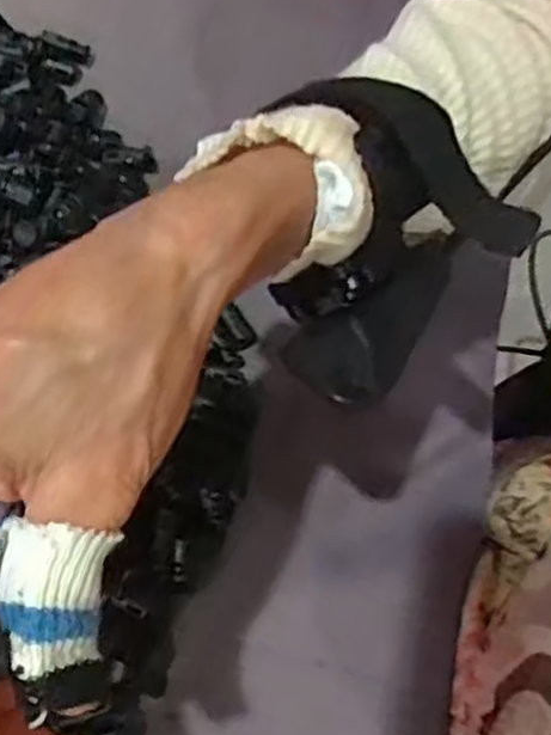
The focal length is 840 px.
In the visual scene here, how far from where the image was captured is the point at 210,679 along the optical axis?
0.359 meters

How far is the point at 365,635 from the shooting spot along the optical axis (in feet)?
1.255

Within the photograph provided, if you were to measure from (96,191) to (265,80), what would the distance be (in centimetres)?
21.4

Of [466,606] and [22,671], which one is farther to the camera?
[466,606]

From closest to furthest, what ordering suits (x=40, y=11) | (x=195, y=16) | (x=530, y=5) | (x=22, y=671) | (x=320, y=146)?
1. (x=22, y=671)
2. (x=320, y=146)
3. (x=530, y=5)
4. (x=40, y=11)
5. (x=195, y=16)

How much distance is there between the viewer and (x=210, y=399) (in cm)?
39.3

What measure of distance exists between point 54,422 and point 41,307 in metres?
0.027

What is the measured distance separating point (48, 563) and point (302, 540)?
0.723ft

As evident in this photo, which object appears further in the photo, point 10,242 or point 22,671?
point 10,242

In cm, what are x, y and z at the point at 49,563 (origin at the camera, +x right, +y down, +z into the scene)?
(-5.1, 4.4, 18.1)

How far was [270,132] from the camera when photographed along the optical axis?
23.0cm

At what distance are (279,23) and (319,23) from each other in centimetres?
2.6

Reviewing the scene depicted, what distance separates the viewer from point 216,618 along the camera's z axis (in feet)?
1.203

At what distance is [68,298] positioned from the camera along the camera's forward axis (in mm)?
187

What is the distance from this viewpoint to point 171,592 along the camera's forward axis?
1.180 feet

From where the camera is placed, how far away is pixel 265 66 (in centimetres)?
57.5

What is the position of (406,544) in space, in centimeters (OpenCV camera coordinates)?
(5.8, 8.3, 40.1)

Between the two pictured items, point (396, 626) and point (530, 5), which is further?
point (396, 626)

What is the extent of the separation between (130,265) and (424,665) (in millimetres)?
262

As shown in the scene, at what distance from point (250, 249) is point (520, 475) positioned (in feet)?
0.884

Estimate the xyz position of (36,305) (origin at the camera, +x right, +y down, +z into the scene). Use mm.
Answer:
(-55, -14, 185)

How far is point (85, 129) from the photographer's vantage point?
429 millimetres

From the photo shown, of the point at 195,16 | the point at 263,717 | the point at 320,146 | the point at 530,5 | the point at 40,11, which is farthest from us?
the point at 195,16
